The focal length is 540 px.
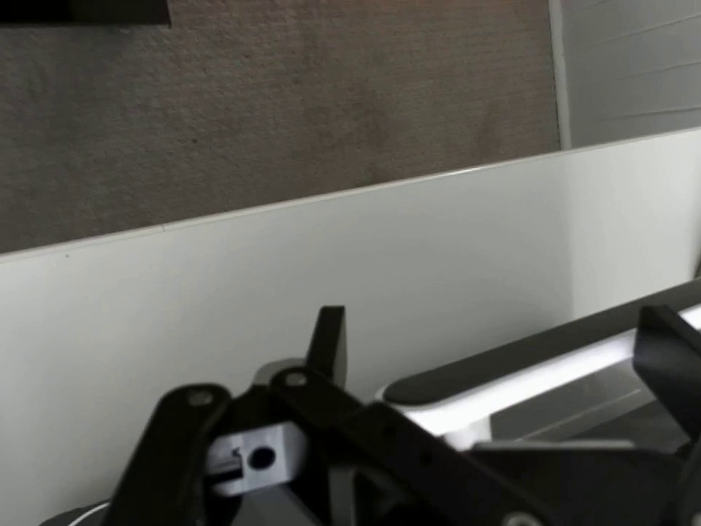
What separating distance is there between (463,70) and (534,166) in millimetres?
908

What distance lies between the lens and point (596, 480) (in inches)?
3.36

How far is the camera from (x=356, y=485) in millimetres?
98

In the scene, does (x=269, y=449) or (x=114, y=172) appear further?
(x=114, y=172)

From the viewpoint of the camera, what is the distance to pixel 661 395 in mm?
138

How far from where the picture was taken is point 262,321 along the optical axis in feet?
1.013

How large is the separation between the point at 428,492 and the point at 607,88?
4.321 feet

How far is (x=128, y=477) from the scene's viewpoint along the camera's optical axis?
0.090 meters

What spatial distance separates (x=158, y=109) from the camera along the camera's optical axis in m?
0.967

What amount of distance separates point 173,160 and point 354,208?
29.95 inches

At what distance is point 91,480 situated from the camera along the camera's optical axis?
0.289m

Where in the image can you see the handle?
[545,358]

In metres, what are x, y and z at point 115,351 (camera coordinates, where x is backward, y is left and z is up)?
(-0.282, 0.119, -0.045)

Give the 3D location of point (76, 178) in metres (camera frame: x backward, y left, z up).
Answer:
(-0.942, 0.461, 0.142)

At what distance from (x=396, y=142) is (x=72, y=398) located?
3.140 feet

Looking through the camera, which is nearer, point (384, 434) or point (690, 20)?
point (384, 434)

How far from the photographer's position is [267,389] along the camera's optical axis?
0.388ft

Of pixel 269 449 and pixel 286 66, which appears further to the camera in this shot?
pixel 286 66
